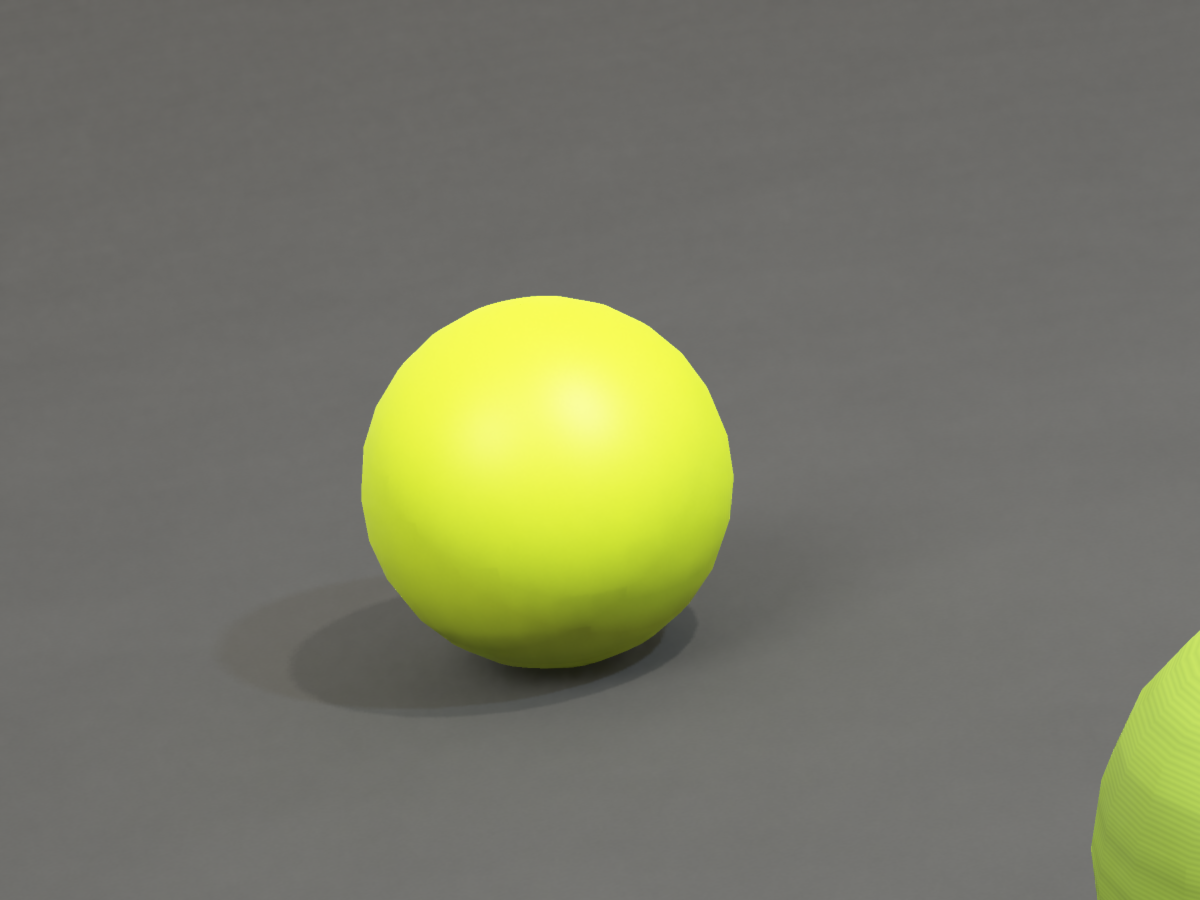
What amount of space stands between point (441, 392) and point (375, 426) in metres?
0.019

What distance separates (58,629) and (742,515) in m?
0.142

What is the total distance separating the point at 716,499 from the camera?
515mm

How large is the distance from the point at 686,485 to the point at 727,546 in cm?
8.1

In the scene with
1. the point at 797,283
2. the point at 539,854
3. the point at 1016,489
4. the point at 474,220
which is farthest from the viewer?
the point at 474,220

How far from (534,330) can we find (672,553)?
4.5 centimetres

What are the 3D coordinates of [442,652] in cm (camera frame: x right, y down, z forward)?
(-3.0, 3.8, 55.3)

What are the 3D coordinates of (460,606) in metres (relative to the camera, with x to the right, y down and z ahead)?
(-0.024, 0.027, 0.508)

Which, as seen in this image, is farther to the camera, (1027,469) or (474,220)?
(474,220)

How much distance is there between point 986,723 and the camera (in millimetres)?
477

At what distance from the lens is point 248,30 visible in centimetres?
154.6

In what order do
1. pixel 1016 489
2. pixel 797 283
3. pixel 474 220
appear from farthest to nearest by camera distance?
pixel 474 220 → pixel 797 283 → pixel 1016 489

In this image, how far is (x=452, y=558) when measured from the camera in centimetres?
50.3

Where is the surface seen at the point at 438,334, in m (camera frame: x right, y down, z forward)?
(-0.029, -0.020, 0.522)

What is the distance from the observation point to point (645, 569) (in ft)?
1.658

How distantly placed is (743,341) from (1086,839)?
1.072ft

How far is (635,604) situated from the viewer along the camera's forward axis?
509mm

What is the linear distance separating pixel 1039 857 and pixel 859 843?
0.029m

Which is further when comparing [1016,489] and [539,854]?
[1016,489]

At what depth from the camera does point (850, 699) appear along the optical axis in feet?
1.628

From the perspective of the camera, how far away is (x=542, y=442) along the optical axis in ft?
1.631

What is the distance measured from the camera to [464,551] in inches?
19.75

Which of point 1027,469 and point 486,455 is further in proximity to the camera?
point 1027,469
